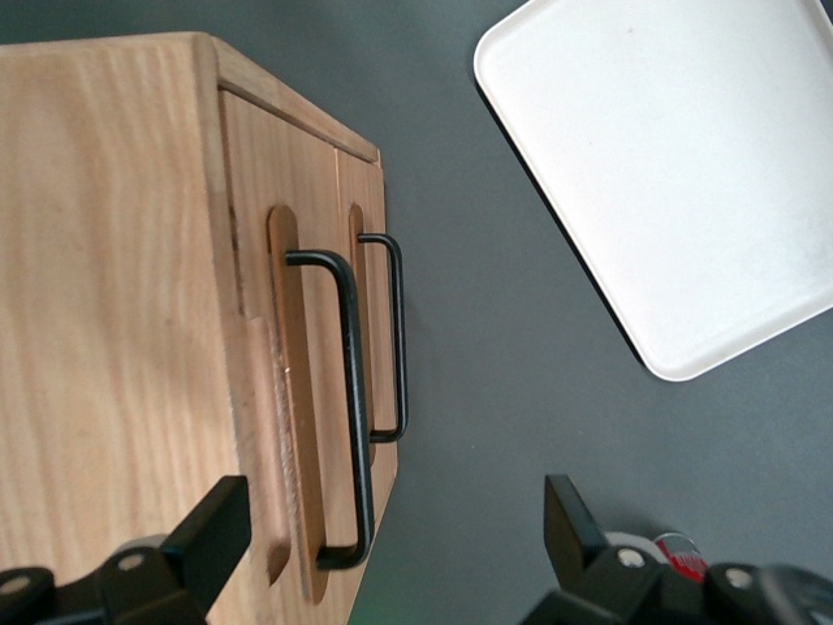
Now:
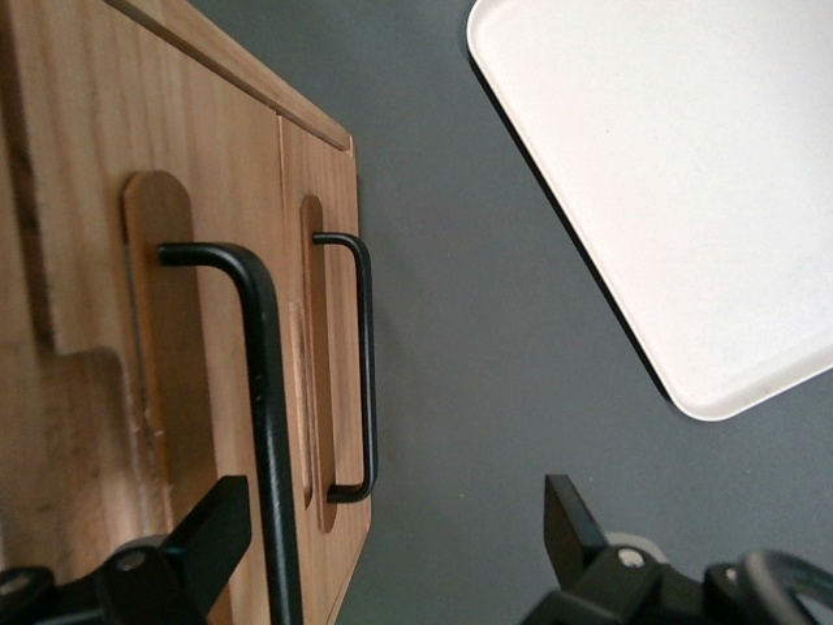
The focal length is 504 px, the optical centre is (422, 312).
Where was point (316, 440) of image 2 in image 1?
hidden
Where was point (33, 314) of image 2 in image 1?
[237, 295]
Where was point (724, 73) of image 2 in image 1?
[686, 94]
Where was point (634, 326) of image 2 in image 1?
[614, 303]
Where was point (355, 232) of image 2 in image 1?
[384, 229]
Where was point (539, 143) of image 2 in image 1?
[534, 154]
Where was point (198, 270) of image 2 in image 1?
[301, 267]
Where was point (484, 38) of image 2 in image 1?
[489, 67]
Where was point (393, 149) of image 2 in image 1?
[413, 159]
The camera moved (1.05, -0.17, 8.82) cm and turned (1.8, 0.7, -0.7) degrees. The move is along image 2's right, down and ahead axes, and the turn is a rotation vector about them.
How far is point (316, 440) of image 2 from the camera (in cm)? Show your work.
In image 1: hidden, so can't triangulate
Depth ≈ 29.5 cm
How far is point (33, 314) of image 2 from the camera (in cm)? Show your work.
In image 1: (237, 295)
Lens distortion: small
Without the rotation = (237, 295) rotated by (-1.8, -0.7, 0.7) degrees = (230, 308)
Parallax in x = 230 − 33 = 197 px
Pixels from centre = 230 − 422 = -192 px
Depth = (focal length × move right − pixels from centre × move ahead) / parallax = (504 × 1.05 − (-192) × 8.82) / 197 = (529.2 − (-1693.44)) / 197 = 2222.64 / 197 = 11.3 cm
